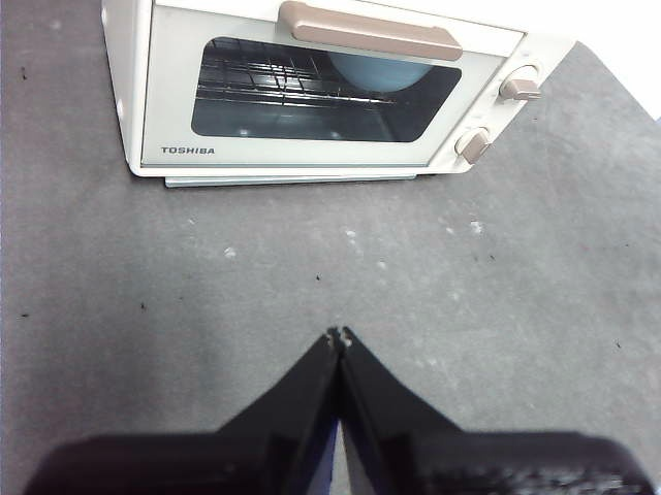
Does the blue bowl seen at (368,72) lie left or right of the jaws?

right

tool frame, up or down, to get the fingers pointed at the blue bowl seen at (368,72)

up

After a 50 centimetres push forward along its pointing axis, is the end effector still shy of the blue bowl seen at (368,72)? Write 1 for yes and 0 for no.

0

